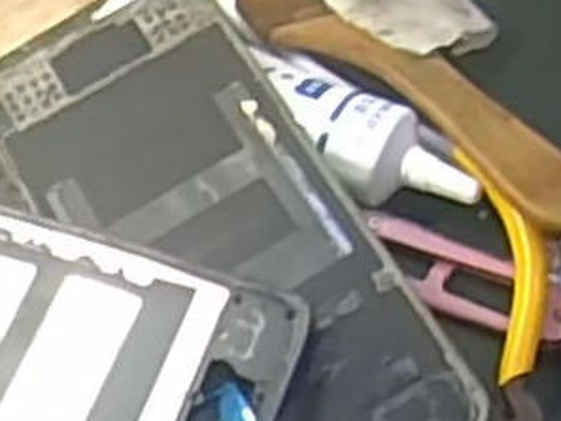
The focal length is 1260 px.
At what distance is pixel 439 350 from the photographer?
1.023 ft

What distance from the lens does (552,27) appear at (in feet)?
1.374

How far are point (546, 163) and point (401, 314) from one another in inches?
2.39

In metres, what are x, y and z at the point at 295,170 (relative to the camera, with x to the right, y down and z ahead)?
(0.004, -0.011, 0.338)

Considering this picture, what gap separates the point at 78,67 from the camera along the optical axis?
1.178 feet

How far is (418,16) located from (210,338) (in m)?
0.139

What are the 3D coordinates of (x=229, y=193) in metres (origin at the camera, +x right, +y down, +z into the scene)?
(-0.014, -0.005, 0.338)

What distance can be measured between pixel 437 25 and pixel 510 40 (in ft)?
0.113

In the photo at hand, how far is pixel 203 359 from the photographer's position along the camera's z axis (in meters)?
0.308

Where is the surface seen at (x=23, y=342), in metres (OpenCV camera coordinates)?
(-0.064, 0.033, 0.312)

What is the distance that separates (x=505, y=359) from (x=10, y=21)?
0.649ft

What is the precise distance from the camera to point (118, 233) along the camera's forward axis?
335mm

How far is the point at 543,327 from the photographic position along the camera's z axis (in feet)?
1.096

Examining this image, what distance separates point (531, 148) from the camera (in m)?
0.345

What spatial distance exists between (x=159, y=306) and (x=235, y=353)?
2.3 centimetres

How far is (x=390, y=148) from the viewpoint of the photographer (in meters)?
0.350

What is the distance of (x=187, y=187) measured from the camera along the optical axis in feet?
1.116

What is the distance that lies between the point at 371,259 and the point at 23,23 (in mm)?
158
